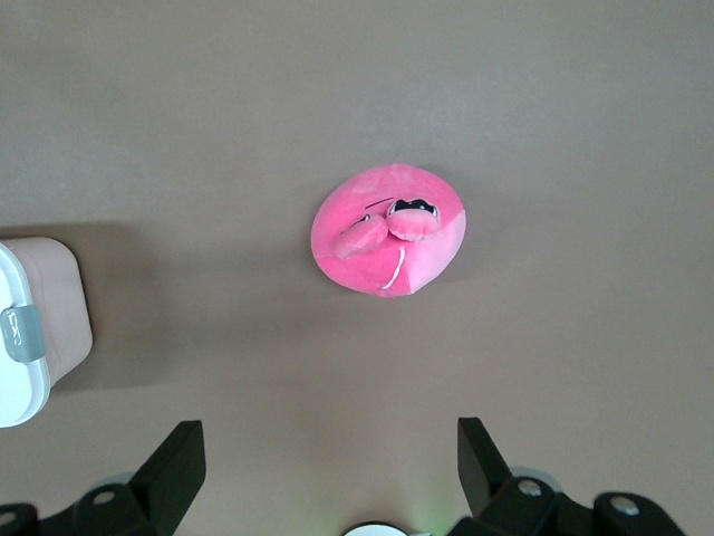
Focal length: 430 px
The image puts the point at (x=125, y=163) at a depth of 23.6 in.
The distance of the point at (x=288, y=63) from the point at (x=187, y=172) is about 8.0 in.
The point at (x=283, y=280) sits 24.8 in from the camera.
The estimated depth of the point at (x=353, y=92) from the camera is 22.5 in.
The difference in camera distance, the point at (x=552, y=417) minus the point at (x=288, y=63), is 3.9 in.
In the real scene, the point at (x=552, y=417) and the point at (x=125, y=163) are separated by 28.9 in, point to point.
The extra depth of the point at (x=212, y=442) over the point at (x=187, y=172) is 3.6 in.
